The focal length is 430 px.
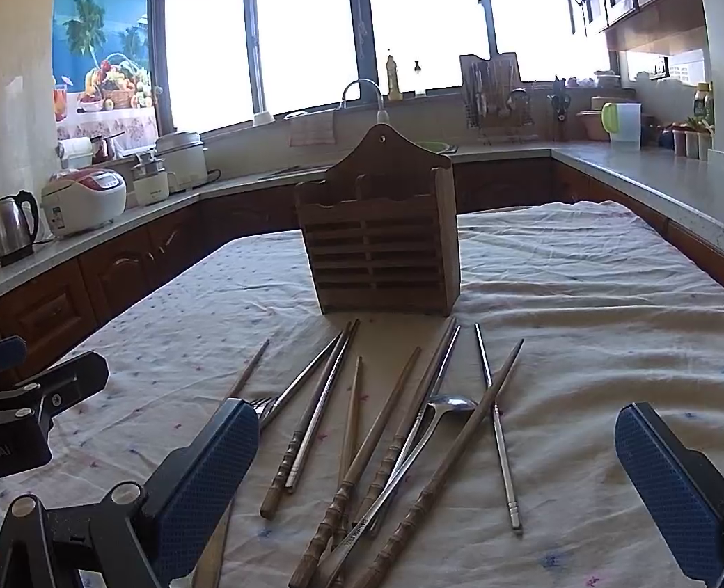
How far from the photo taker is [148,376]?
14.91 inches

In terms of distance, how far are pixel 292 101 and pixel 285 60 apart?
24.7cm

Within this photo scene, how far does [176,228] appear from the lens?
5.199 feet

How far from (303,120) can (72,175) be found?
118.3 centimetres

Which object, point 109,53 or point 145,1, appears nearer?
point 109,53

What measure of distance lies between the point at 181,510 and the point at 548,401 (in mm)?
239

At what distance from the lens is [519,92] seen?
1571 mm

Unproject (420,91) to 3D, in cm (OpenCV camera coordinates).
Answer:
(25.8, -99.1, 192.5)

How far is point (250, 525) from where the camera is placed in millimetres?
204

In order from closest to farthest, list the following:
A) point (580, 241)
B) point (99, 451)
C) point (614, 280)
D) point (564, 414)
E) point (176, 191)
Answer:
1. point (564, 414)
2. point (99, 451)
3. point (614, 280)
4. point (580, 241)
5. point (176, 191)

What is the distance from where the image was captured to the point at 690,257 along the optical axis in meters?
0.439

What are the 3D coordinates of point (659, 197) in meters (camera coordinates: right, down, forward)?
(0.434, -0.143, 0.511)

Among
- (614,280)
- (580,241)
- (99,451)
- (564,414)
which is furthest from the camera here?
(580,241)

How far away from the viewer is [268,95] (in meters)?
2.238

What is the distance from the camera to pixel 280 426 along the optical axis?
28.6cm

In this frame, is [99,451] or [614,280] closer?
[99,451]

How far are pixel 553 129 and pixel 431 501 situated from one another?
1.833 m

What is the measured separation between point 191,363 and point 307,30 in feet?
7.361

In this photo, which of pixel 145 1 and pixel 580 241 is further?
pixel 145 1

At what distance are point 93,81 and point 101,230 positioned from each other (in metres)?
1.160

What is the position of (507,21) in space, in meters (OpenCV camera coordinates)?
(0.696, -1.410, 1.789)

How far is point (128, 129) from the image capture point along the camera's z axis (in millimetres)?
2074

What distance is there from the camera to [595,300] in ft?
1.191
